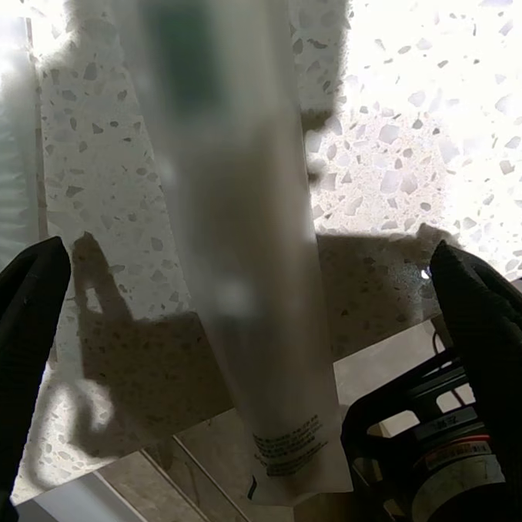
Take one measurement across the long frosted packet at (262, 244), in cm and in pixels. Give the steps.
Real size ≈ 3.8 cm
Edges: (178, 256), (316, 238)
Size in the image = √((316 − 178)² + (256 − 238)²) = 139 px
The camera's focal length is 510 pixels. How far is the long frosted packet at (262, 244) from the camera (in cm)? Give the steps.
Distance = focal length × real size / size in the image = 510 × 3.8 / 139 = 13.9 cm
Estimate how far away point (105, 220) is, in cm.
14.0
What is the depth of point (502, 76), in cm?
11.7
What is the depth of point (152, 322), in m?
0.15
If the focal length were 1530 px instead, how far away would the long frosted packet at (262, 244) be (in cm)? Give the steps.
Distance = focal length × real size / size in the image = 1530 × 3.8 / 139 = 41.8 cm
